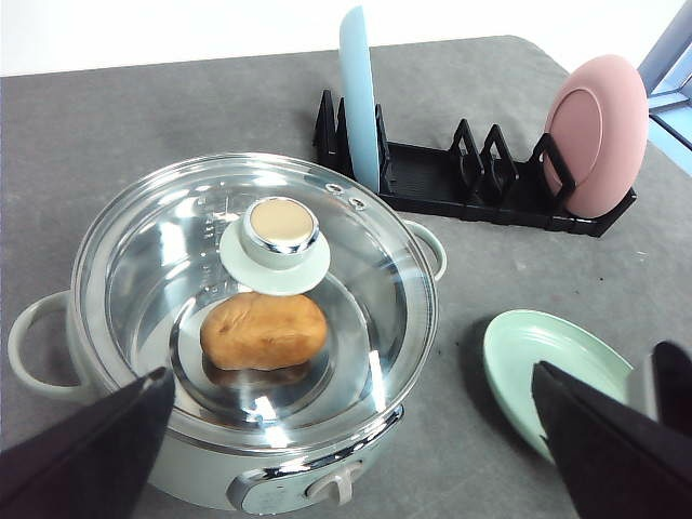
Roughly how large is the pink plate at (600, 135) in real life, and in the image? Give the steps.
True span ≈ 17.6 cm
Edge pixels: (584, 64), (618, 202)
Span in the image = √((618 − 584)² + (202 − 64)²) = 142 px
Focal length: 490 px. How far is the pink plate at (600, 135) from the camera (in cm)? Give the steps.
Distance = focal length × true span / span in the image = 490 × 17.6 / 142 = 60.7 cm
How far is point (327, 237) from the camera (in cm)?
42.4
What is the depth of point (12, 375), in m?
0.391
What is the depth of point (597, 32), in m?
1.191
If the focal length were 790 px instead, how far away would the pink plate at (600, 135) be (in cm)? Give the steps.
Distance = focal length × true span / span in the image = 790 × 17.6 / 142 = 97.9 cm
